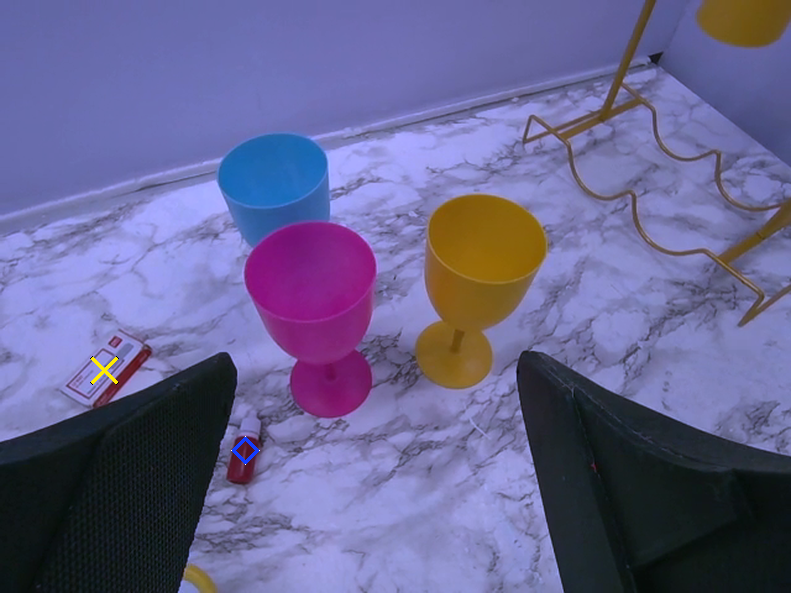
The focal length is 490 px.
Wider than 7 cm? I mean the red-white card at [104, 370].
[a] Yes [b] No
b
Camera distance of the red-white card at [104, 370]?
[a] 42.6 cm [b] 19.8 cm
a
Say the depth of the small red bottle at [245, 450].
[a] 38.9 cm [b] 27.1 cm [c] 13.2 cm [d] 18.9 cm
a
